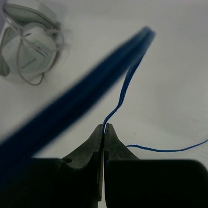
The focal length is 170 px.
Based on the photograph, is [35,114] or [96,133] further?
[35,114]

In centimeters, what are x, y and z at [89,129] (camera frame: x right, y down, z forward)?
(-2.6, 4.7, 31.8)

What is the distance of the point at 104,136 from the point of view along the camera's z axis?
11.1 cm

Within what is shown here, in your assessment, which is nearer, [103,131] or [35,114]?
[103,131]

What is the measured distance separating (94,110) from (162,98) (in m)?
0.125

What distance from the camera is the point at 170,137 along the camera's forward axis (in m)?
0.239

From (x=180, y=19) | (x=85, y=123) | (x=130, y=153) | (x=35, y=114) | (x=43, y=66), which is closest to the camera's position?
(x=130, y=153)

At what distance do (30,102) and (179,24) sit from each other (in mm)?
359

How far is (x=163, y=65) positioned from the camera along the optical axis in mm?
262

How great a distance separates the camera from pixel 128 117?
28.0 cm

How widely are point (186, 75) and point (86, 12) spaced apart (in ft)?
0.835

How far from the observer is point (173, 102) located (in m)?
0.245

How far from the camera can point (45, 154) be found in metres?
0.370

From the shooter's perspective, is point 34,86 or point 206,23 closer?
point 206,23

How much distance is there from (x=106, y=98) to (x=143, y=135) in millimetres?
93

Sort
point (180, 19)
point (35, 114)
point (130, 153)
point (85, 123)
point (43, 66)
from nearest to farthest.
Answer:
point (130, 153) < point (180, 19) < point (85, 123) < point (43, 66) < point (35, 114)

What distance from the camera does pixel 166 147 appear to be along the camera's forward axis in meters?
0.240

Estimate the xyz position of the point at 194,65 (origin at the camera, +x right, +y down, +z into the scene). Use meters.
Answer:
(0.128, -0.055, 0.237)

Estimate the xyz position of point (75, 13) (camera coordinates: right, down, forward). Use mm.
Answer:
(-64, -202, 389)

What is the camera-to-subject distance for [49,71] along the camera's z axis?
0.403m

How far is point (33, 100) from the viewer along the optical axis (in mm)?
421

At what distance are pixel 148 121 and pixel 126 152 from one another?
0.186 meters

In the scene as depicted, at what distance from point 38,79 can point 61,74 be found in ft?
0.226
